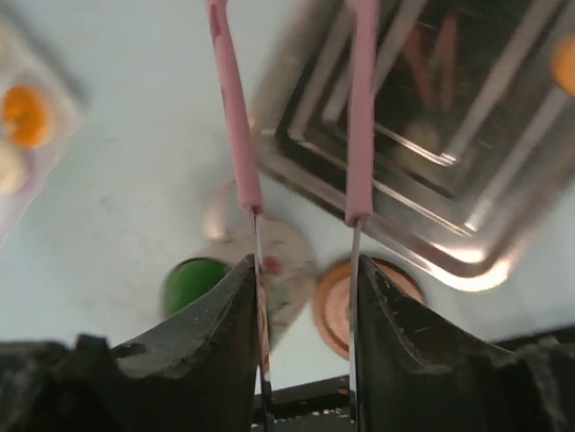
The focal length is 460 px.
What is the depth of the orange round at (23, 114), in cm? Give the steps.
Actual size ≈ 6.5 cm
Edge pixels: (16, 87), (33, 148)
Size in the image = √((33 - 16)² + (148 - 87)²) = 63 px
Depth = focal length × actual size / size in the image = 460 × 6.5 / 63 = 47.5 cm
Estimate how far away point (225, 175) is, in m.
0.451
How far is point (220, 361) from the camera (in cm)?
8.4
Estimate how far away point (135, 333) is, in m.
0.550
